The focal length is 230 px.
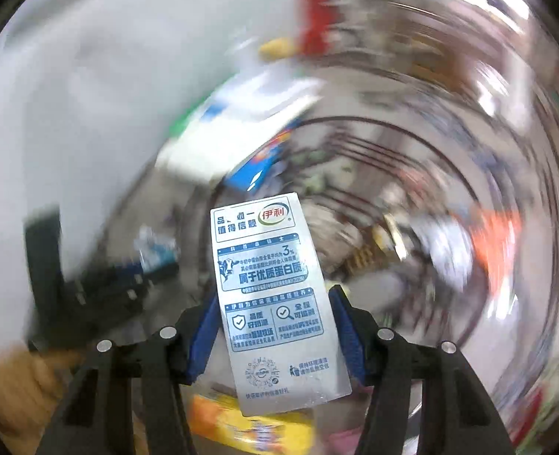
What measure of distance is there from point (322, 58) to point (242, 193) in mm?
436

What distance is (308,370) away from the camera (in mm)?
76

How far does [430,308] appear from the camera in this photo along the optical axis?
0.200 m

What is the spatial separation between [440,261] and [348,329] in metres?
0.200

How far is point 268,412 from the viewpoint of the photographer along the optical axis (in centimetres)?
6.7

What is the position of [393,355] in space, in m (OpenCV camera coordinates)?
(0.039, 0.043, 0.061)

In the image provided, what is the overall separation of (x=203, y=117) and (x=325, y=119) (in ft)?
0.733

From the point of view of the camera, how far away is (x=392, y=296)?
0.710 ft

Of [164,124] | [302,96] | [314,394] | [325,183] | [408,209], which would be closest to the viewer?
[314,394]

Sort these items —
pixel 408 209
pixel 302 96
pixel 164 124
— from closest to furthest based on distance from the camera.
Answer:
pixel 408 209, pixel 302 96, pixel 164 124

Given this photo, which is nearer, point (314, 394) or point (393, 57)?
point (314, 394)

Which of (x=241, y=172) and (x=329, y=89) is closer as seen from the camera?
(x=241, y=172)

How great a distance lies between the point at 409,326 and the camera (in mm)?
198

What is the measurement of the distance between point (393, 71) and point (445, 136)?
17.9cm

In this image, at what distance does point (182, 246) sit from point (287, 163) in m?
0.195

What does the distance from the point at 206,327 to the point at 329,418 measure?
0.671 feet

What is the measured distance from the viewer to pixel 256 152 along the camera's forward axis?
316mm

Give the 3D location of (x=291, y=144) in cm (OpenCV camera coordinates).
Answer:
(1.9, -12.6, 32.9)

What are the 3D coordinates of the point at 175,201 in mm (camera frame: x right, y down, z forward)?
(-176, -46, 358)

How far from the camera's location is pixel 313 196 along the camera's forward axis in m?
0.286

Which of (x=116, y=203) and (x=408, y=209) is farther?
(x=116, y=203)

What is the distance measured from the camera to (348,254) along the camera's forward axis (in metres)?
0.246

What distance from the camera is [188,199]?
0.349m
